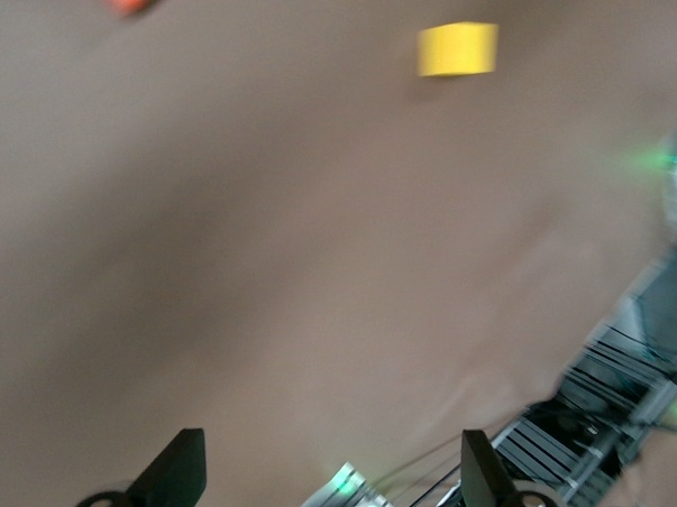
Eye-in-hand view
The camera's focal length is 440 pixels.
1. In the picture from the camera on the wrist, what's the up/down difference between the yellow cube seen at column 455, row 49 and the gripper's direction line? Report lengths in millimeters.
Offset is 279 millimetres up.
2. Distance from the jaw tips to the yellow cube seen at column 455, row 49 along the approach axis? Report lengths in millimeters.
Estimated 331 millimetres.
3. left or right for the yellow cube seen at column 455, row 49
Going by the photo, right.
